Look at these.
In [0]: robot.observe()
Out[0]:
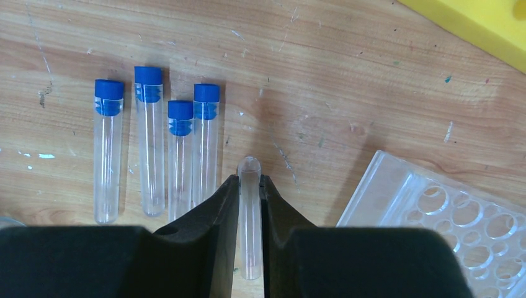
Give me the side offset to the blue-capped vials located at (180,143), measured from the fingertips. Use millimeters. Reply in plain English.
Roughly 38 millimetres to the left for the blue-capped vials located at (180,143).
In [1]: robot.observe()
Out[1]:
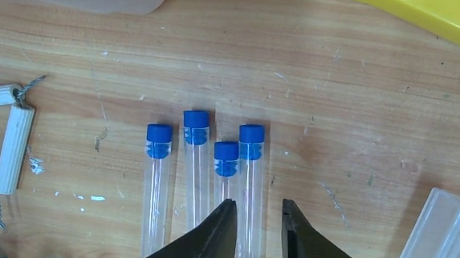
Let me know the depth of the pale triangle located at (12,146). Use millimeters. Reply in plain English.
192 millimetres.
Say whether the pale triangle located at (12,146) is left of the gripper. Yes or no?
Yes
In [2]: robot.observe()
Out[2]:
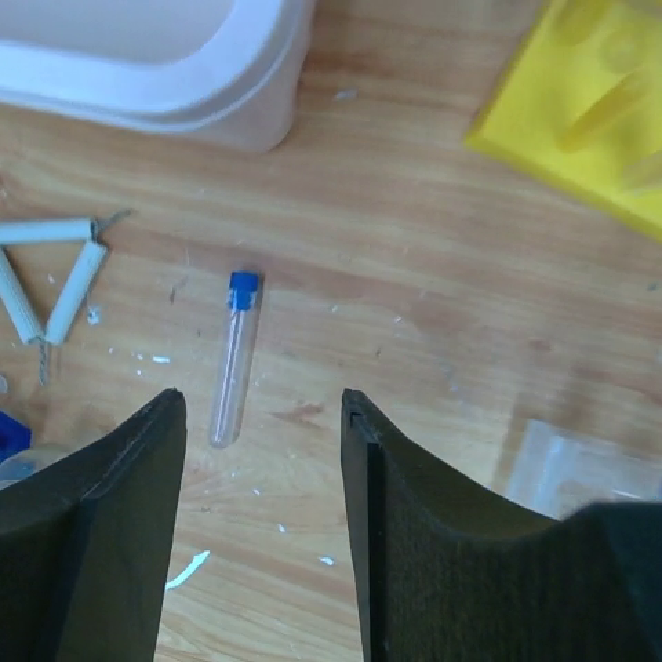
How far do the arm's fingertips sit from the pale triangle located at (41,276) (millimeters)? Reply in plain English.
About 196 millimetres.
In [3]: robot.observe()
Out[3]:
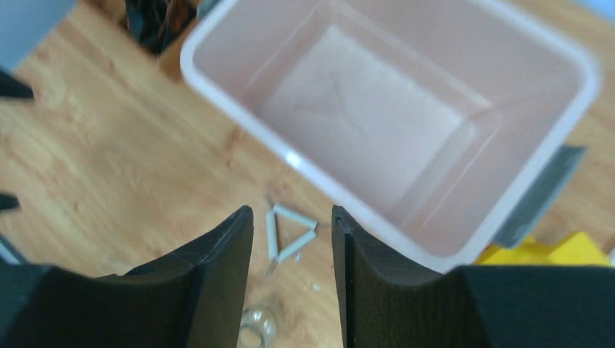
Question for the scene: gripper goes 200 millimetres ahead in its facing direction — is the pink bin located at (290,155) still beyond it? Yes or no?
No
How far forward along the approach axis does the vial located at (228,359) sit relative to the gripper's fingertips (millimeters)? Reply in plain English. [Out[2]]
92 millimetres.
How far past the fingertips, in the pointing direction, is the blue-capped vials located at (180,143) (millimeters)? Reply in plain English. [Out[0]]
13 millimetres more.
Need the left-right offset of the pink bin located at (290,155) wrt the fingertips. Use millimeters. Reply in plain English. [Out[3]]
Best guess: 5 millimetres to the left.
